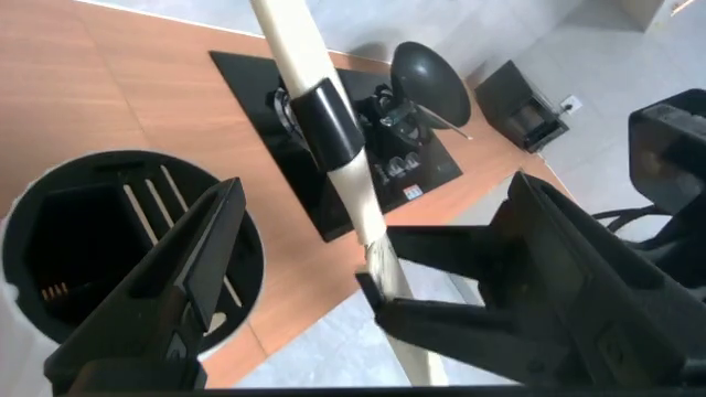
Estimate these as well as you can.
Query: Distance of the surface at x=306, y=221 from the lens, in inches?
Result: 24.6
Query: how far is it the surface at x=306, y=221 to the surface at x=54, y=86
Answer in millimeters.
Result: 384
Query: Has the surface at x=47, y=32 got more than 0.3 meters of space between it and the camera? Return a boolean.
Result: True
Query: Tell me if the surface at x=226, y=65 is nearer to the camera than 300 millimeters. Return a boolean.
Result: False
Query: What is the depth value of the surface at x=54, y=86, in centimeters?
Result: 42.5
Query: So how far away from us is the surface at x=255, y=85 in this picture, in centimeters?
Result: 70.8
